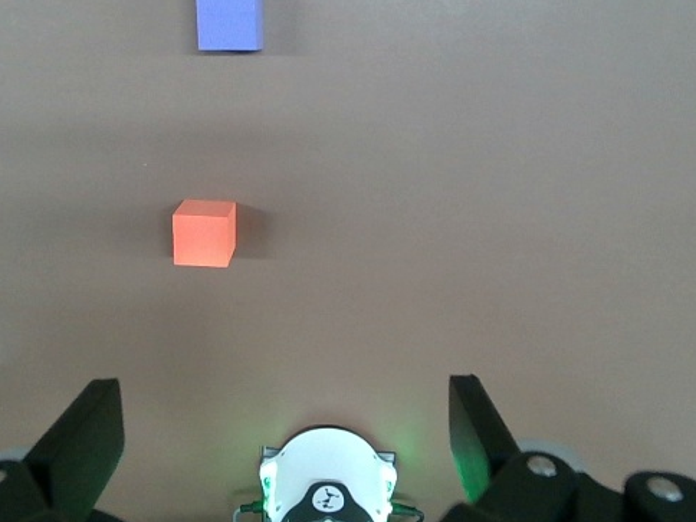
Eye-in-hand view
The estimated width of the orange block at pixel (202, 223) is 69 mm.
The camera sees the orange block at pixel (202, 223) at a depth of 625 mm.
The vector from the blue block at pixel (227, 12) to the orange block at pixel (202, 223) has a length of 231 mm.
Relative to the camera, the blue block at pixel (227, 12) sits at a depth of 558 mm.
